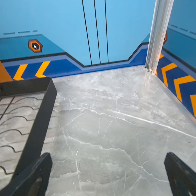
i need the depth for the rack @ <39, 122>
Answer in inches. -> It's 9.8 inches away.
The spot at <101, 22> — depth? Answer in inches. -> Looks like 15.5 inches.
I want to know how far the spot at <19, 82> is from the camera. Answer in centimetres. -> 35.6 centimetres.
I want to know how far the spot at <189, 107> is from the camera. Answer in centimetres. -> 33.6 centimetres or so.
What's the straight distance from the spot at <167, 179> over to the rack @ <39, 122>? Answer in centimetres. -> ~26.7 centimetres
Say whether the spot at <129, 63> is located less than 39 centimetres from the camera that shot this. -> No.
